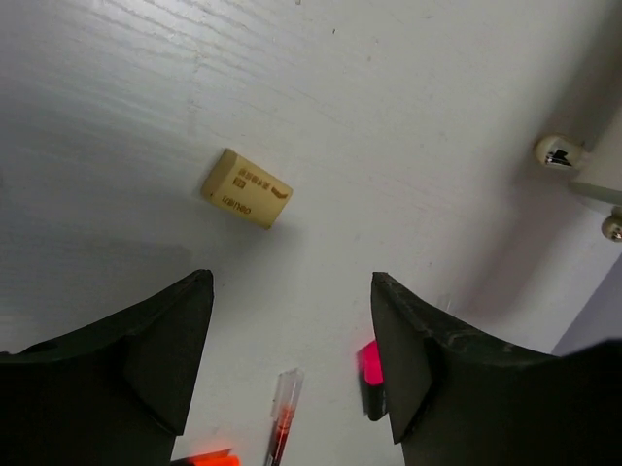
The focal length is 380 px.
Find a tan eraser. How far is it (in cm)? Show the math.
Pixel: (236, 186)
Edges: (212, 170), (279, 212)
Span in pixels = sqrt((279 - 212)^2 + (212 - 170)^2) = 79 px
Physical span: about 3.4 cm
Distance = focal length * physical span / span in pixels = 380 * 3.4 / 79 = 16.4 cm
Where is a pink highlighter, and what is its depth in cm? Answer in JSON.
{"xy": [370, 369], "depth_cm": 29.1}
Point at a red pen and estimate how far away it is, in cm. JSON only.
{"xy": [290, 381], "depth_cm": 25.4}
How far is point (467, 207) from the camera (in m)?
0.28
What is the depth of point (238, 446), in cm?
26.2
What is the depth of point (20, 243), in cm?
13.0
